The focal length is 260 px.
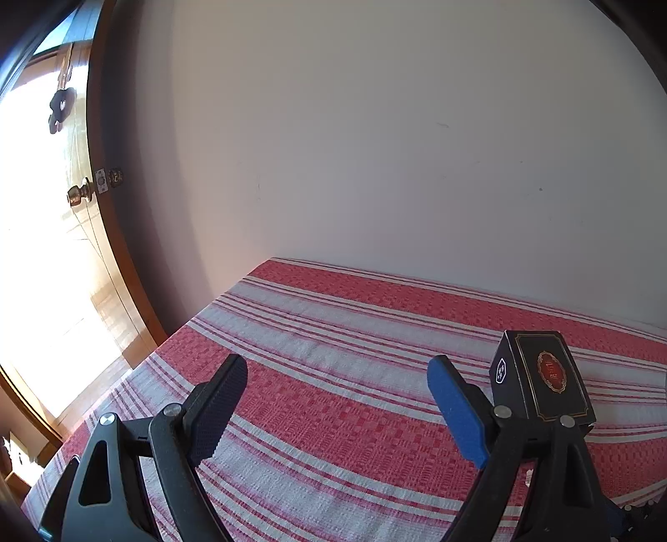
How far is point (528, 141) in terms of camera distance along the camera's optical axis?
0.582ft

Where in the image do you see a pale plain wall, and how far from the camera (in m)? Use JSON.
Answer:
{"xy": [375, 146], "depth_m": 0.256}

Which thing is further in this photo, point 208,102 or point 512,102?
point 208,102

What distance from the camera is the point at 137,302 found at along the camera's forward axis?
19.84 inches

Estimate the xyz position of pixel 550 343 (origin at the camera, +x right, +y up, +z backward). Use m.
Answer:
(0.155, -0.041, -0.133)

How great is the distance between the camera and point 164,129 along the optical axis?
1.166ft

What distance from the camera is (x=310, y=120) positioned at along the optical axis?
0.871 ft

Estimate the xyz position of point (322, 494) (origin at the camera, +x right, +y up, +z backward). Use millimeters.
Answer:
(-8, -122, -115)

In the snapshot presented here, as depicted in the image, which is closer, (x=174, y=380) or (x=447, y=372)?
(x=447, y=372)

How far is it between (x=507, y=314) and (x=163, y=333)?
0.77 m

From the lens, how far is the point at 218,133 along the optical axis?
32.2 cm

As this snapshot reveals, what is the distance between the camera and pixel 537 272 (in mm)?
242

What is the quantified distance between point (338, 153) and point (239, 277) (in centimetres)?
30.2

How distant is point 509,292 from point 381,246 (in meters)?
0.18

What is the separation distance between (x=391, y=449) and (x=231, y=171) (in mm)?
408

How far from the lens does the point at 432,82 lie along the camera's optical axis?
7.45 inches

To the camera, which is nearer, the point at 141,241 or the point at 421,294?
the point at 421,294

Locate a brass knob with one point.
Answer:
[79,194]

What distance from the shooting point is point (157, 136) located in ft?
1.22
